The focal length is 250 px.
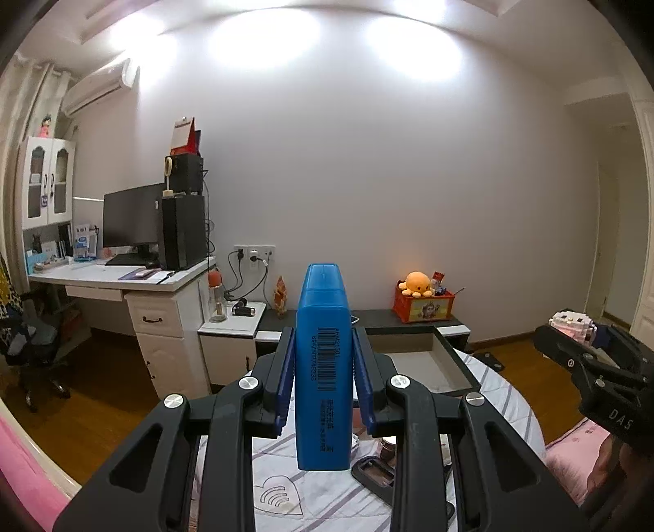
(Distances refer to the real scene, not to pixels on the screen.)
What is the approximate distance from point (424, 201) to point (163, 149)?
1685 mm

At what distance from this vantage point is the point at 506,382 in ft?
1.24

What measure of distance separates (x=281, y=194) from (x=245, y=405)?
1.40m

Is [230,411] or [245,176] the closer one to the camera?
[230,411]

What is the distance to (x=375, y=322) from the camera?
1.38m

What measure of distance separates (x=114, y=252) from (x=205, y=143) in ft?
3.26

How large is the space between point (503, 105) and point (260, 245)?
2.09 metres

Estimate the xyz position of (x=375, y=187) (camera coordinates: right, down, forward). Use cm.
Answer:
(31.6, -47.1, 138.0)

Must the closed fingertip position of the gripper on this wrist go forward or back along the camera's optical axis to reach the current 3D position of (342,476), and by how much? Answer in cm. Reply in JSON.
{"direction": "forward", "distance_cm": 10.7}

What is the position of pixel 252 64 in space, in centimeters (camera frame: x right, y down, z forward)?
(-42.6, -127.6, 114.7)

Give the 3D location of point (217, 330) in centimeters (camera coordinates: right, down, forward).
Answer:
(-51.4, 30.0, 115.3)

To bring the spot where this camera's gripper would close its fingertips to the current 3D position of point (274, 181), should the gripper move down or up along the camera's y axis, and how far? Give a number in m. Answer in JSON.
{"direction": "up", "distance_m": 0.530}

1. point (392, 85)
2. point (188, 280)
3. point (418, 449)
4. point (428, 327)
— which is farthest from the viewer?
point (392, 85)

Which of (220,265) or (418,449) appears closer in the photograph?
(418,449)

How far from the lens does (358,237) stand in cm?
144.7

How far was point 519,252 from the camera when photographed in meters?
1.52

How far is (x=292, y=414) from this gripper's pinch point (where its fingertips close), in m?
0.30

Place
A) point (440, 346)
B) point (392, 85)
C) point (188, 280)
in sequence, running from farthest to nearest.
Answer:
point (392, 85), point (188, 280), point (440, 346)

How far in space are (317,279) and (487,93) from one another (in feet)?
6.94

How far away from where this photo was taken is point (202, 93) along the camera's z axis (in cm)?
117.5

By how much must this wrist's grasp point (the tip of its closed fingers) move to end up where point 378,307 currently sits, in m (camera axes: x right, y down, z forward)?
(0.366, 0.206, 1.429)

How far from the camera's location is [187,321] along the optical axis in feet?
3.40

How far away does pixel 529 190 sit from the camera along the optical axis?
4.601ft

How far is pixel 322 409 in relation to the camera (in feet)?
0.29

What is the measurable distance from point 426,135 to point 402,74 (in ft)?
1.48

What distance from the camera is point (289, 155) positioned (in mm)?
1315

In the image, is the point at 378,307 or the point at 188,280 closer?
the point at 188,280
